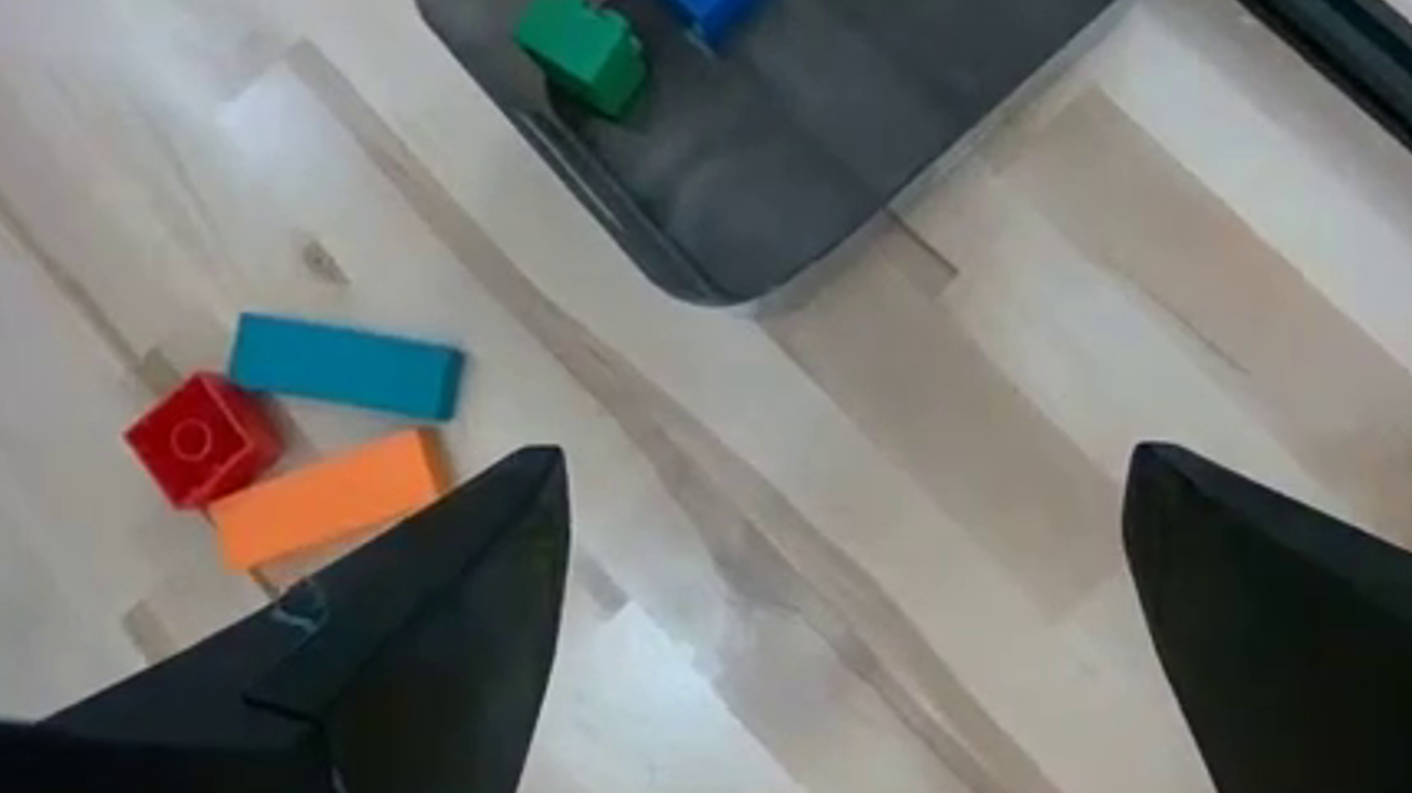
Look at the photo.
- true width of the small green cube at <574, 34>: 1 inch
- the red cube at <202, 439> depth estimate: 13 inches
